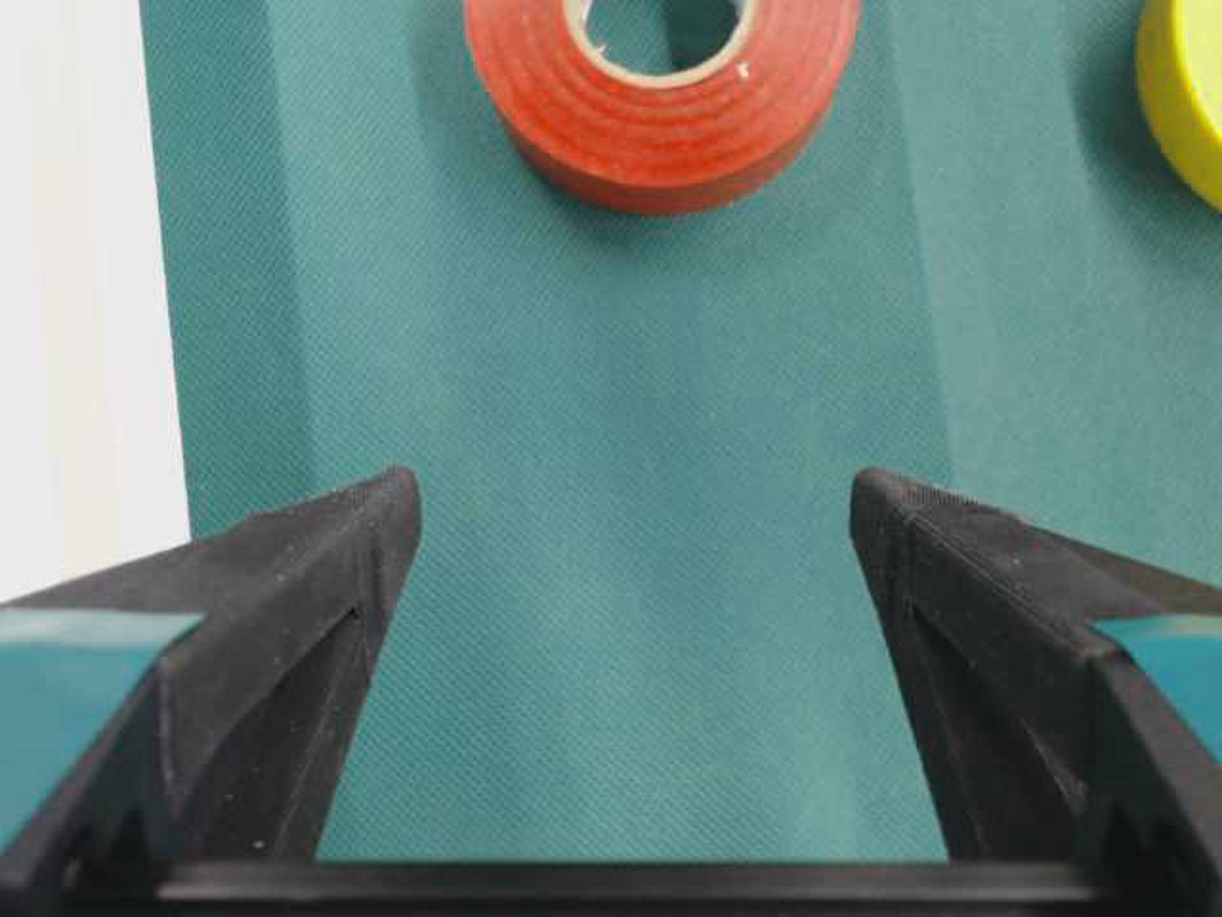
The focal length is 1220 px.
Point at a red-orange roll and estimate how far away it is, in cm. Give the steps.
Pixel: (684, 142)
Endpoints: (497, 106), (829, 106)
Span in pixels = 829 − 497 = 332 px
True span ≈ 6.2 cm
Depth = focal length × true span ÷ span in pixels = 1220 × 6.2 ÷ 332 = 22.8 cm
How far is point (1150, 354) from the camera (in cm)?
23.6
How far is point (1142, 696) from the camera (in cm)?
8.9
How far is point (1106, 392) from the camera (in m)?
0.235
